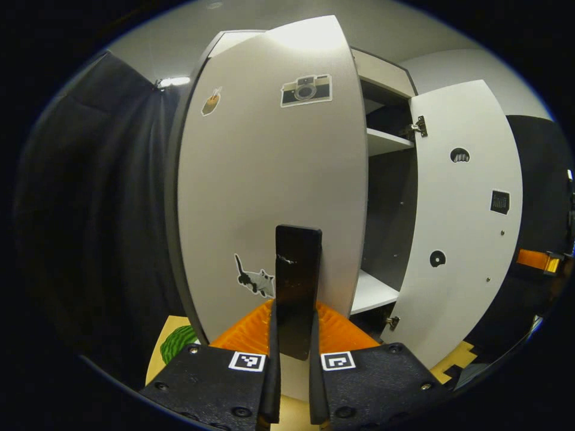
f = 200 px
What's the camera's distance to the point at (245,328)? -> 9.7 centimeters
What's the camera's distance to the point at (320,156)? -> 13.0 centimeters
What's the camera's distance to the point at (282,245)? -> 12.3 centimeters
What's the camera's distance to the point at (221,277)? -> 19.9 centimeters
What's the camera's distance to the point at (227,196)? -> 17.7 centimeters
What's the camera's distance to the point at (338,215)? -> 12.7 centimeters
